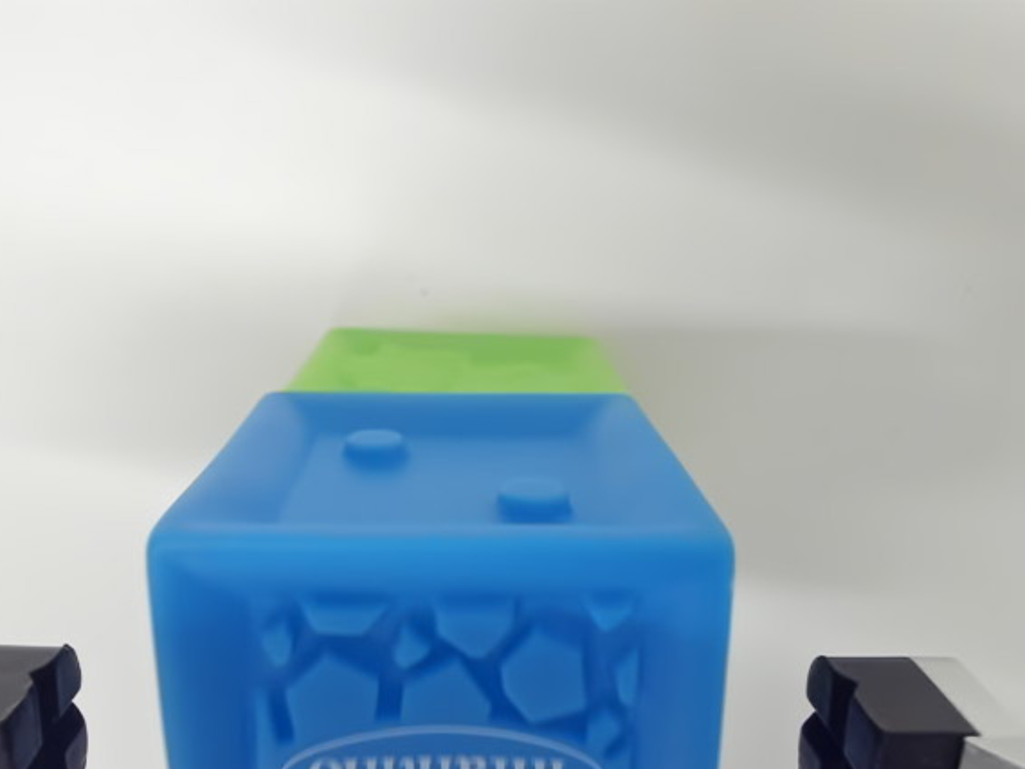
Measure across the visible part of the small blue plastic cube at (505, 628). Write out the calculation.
Actual size ~ 5.3 cm
Opposite edges: (155, 628), (728, 628)
Size in the image = 728 - 155 = 573 px
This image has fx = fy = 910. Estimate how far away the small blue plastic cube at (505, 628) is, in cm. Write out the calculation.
Distance from the camera = focal length * actual size / size in the image = 910 * 5.3 / 573 = 8.4 cm
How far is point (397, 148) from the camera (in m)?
0.173
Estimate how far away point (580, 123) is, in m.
0.172
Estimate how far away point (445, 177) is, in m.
0.174
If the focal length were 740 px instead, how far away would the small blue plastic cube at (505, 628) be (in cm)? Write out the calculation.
Distance from the camera = focal length * actual size / size in the image = 740 * 5.3 / 573 = 6.8 cm
